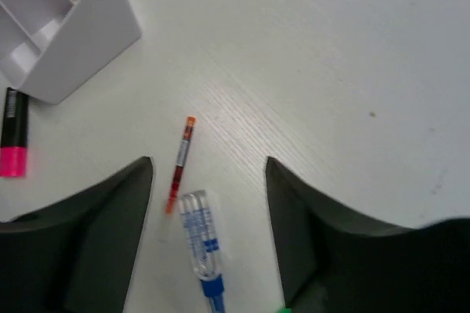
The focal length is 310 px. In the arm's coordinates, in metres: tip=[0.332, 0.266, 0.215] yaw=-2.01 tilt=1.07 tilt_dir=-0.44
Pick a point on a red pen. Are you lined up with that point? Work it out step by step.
Red pen: pixel (191, 120)
Spot straight below the gripper: (214, 178)
Gap right in the image ≈ -0.027 m
Gap up in the image ≈ 0.066 m
Image right, in the arm's axes = (cos(yaw), sin(yaw)) = (cos(-2.01), sin(-2.01)) = (-0.425, -0.905)
Image up, in the arm's axes = (-sin(yaw), cos(yaw)) = (0.905, -0.425)
Move = gap right × image right + gap up × image up = -0.027 × (-0.425, -0.905) + 0.066 × (0.905, -0.425) = (0.071, -0.004) m
Target = tip + move = (0.332, 0.266) + (0.071, -0.004) = (0.403, 0.262) m
Distance to move = √(0.071² + (-0.004)²) = 0.071 m
Lined up (within 0.02 m)? 0.071 ≥ 0.02, so no
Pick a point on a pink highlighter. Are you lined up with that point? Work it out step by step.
Pink highlighter: pixel (15, 112)
Spot straight below the gripper: (214, 178)
Gap right in the image ≈ -0.229 m
Gap up in the image ≈ 0.070 m
Image right, in the arm's axes = (cos(yaw), sin(yaw)) = (cos(-2.01), sin(-2.01)) = (-0.425, -0.905)
Image up, in the arm's axes = (-sin(yaw), cos(yaw)) = (0.905, -0.425)
Move = gap right × image right + gap up × image up = -0.229 × (-0.425, -0.905) + 0.070 × (0.905, -0.425) = (0.161, 0.177) m
Target = tip + move = (0.332, 0.266) + (0.161, 0.177) = (0.493, 0.443) m
Distance to move = √(0.161² + 0.177²) = 0.239 m
Lined up (within 0.02 m)? 0.239 ≥ 0.02, so no
